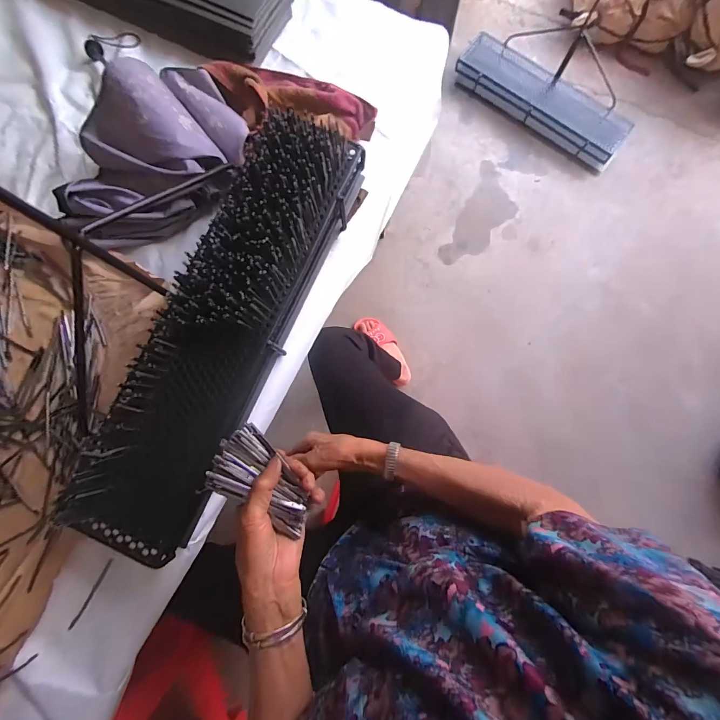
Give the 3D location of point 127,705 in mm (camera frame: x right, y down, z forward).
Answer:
(-465, 692, 704)

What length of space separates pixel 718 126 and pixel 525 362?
1096mm

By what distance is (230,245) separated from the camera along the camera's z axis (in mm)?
433

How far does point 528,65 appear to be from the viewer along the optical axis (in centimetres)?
120.2

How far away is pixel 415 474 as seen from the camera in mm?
456

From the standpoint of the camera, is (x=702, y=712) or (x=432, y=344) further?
(x=432, y=344)

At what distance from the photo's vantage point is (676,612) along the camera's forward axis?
0.184 meters

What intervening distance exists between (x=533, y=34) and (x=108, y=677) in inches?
77.29

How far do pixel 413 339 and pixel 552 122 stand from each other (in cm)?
88.7

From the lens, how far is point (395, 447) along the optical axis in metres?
0.473

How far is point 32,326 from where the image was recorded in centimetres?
55.3

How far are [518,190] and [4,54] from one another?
4.297 ft

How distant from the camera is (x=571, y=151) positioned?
1.188 meters

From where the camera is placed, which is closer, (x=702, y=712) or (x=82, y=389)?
(x=702, y=712)

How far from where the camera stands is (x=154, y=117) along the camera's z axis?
1.569 ft

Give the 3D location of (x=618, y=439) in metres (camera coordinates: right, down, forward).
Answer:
(0.841, 0.257, 1.142)

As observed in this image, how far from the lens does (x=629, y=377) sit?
116.9 cm

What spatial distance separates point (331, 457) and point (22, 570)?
0.468 m

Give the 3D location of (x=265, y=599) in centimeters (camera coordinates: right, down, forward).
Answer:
(-8.9, 22.5, 32.9)

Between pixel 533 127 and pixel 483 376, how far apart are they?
2.900 feet

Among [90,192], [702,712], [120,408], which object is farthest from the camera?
[90,192]

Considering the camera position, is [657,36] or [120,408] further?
[657,36]

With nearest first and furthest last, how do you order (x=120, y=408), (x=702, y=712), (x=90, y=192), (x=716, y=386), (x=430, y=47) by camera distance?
(x=702, y=712) → (x=120, y=408) → (x=90, y=192) → (x=430, y=47) → (x=716, y=386)
